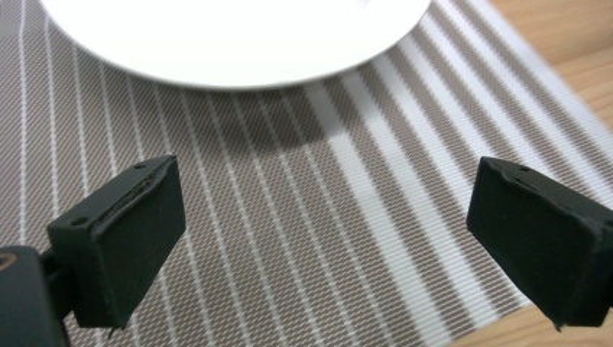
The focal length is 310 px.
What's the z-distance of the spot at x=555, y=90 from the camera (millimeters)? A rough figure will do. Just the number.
182

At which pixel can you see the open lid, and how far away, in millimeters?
no open lid visible

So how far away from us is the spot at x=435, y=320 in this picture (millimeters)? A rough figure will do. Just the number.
124

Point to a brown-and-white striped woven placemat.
x=304, y=239

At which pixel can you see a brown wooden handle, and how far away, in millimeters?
not visible

